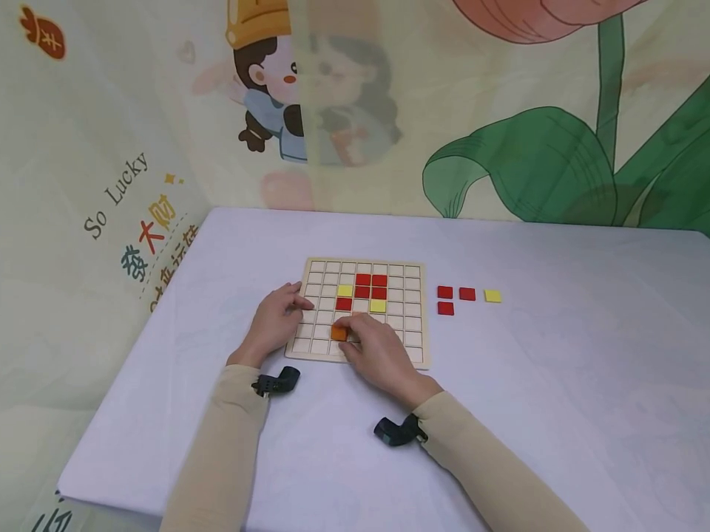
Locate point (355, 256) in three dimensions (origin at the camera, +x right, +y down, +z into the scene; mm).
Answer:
(0, -21, 669)

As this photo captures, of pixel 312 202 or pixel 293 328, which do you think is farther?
pixel 312 202

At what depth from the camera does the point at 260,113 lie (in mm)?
572

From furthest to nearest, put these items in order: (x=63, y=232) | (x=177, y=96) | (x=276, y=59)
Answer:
(x=177, y=96)
(x=276, y=59)
(x=63, y=232)

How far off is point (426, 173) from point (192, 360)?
1.761 ft

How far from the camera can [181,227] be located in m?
0.708

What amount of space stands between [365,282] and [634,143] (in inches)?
18.94

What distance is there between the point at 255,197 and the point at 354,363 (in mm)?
457

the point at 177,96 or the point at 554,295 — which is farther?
the point at 554,295

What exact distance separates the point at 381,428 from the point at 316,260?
1.124 ft

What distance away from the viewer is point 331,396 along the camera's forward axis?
1.638ft

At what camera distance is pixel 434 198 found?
2.291 feet

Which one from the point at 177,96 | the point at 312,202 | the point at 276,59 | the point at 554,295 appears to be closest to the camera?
the point at 276,59

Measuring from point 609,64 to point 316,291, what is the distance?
1.769ft

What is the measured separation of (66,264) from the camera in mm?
433

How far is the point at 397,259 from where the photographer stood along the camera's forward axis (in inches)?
25.99

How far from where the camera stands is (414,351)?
0.543 metres

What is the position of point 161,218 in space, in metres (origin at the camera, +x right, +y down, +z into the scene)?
(-0.371, -0.102, 0.650)

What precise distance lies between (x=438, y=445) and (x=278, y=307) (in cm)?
29.6

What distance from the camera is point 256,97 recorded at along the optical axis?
0.550 m

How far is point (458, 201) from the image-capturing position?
0.699 meters

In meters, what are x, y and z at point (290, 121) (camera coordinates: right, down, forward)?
(-0.107, -0.267, 0.574)
